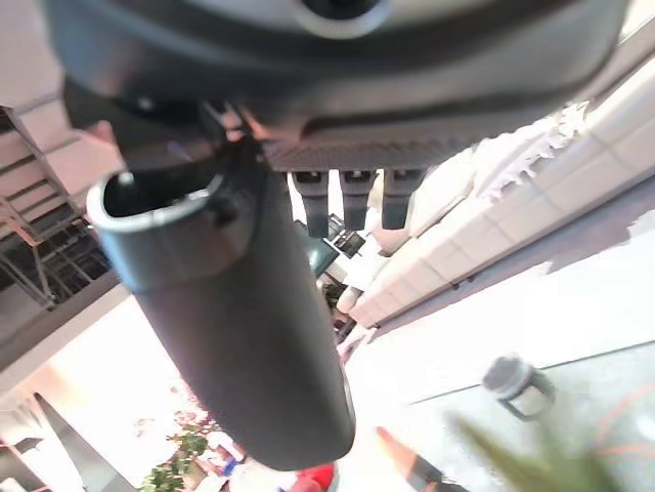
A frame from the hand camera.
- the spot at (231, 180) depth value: 5.7 cm.
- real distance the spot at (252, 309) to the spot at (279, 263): 1.2 cm.
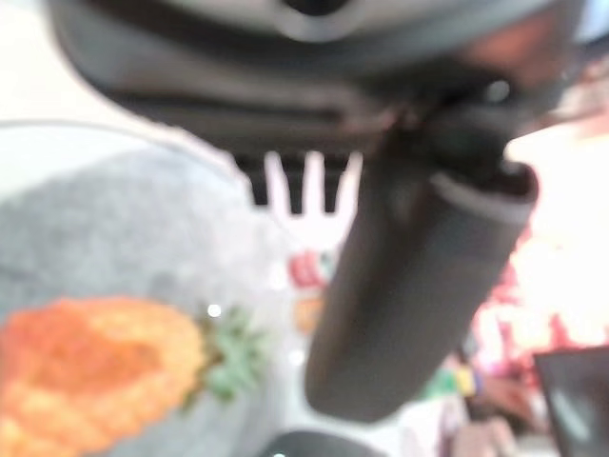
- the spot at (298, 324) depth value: 40.9 cm.
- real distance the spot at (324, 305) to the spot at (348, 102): 5.0 cm.
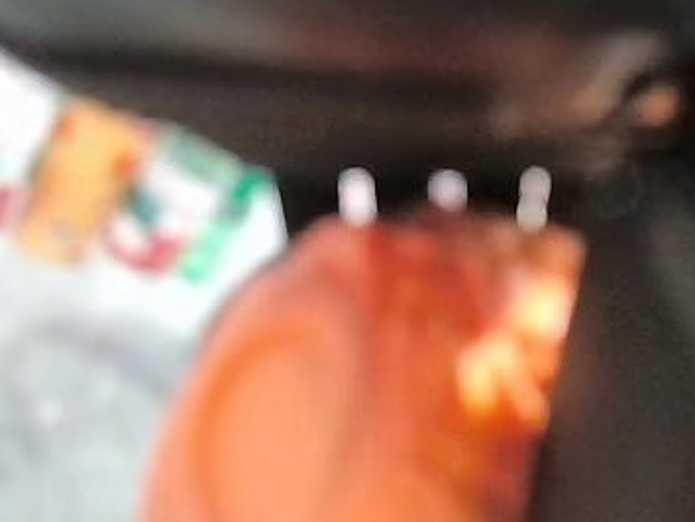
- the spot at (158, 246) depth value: 53.2 cm.
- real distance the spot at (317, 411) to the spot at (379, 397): 0.9 cm.
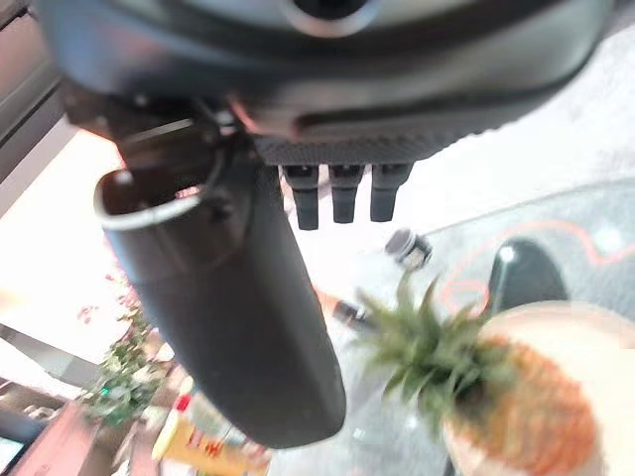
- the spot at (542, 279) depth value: 32.7 cm.
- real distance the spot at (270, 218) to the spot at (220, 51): 3.3 cm.
